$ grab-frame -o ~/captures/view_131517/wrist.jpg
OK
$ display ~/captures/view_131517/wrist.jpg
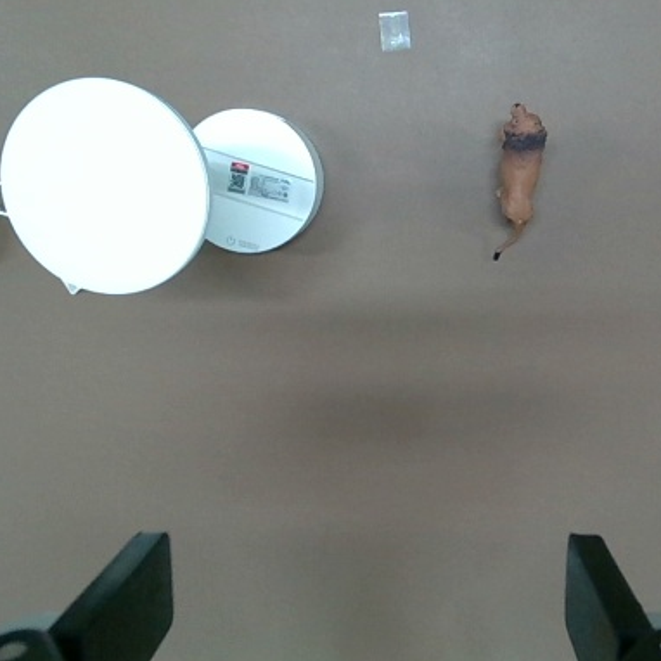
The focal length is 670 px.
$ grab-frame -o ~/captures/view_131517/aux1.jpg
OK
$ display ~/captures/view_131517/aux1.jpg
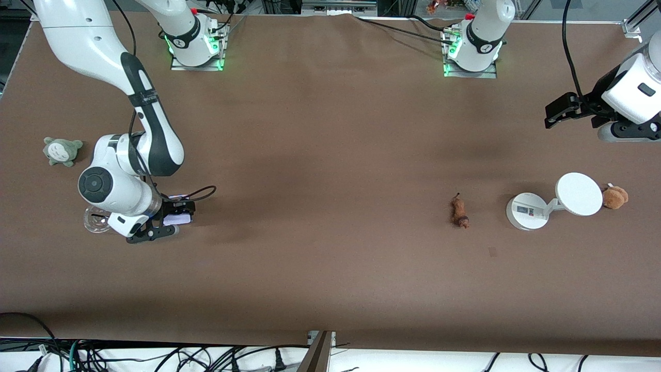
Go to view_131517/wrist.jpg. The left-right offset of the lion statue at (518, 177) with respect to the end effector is 9 centimeters right.
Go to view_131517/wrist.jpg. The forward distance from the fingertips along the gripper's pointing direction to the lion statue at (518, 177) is 38 centimeters.
